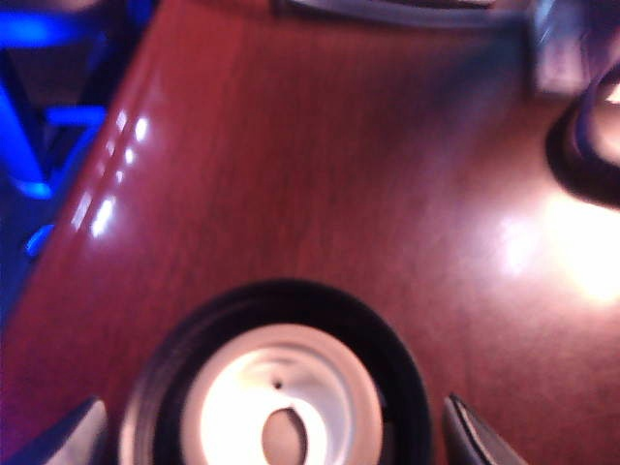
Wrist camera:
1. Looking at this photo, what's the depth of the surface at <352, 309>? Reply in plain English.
The camera sees the surface at <352, 309> at a depth of 10.1 cm.
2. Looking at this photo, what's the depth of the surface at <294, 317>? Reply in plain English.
The camera sees the surface at <294, 317> at a depth of 10.4 cm.
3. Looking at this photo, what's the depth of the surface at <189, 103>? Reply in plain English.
The camera sees the surface at <189, 103> at a depth of 19.2 cm.
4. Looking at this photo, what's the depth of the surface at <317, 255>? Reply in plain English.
The camera sees the surface at <317, 255> at a depth of 15.2 cm.
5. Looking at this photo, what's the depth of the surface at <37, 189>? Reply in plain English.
The camera sees the surface at <37, 189> at a depth of 56.7 cm.
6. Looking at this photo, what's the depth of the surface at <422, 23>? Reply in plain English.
The camera sees the surface at <422, 23> at a depth of 21.3 cm.
